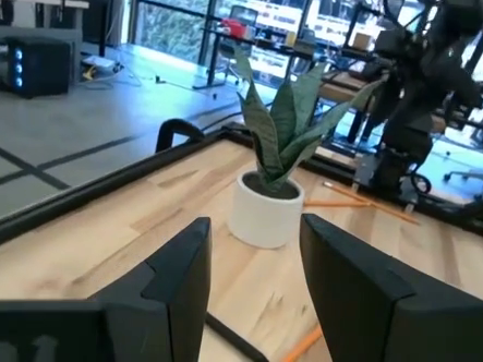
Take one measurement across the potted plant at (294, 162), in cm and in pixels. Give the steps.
True size ≈ 23.2 cm
Edge pixels: (283, 244), (308, 71)
Size in the image = √((308 - 283)² + (244 - 71)²) = 175 px
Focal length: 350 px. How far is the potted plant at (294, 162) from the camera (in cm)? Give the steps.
Distance = focal length · true size / size in the image = 350 · 23.2 / 175 = 46.4 cm
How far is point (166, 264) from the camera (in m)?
0.073
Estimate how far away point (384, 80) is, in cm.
49.1
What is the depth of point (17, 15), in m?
3.306
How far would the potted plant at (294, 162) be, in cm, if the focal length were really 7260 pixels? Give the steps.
Distance = focal length · true size / size in the image = 7260 · 23.2 / 175 = 962.5 cm
